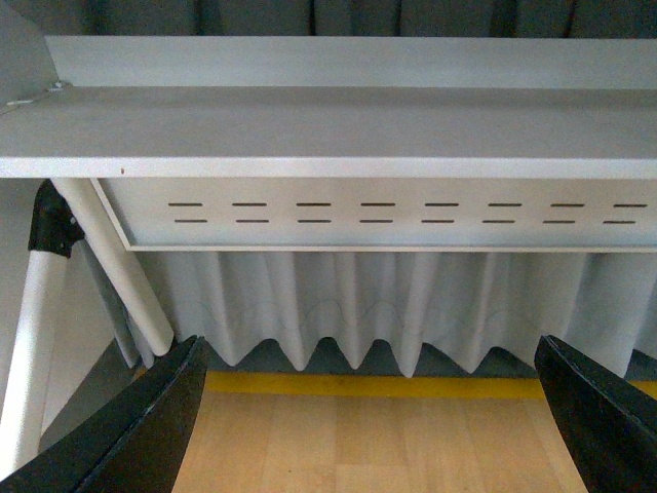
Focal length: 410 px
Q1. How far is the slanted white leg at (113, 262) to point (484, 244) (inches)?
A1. 20.5in.

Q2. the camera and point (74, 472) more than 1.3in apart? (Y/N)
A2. Y.

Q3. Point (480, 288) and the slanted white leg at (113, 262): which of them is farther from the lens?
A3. Point (480, 288).

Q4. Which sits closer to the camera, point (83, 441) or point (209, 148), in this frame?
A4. Point (83, 441).

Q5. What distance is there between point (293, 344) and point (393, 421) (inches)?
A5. 9.1in.

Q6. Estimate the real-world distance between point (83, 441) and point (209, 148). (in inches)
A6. 13.5in.

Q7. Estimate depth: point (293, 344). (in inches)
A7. 29.1in.

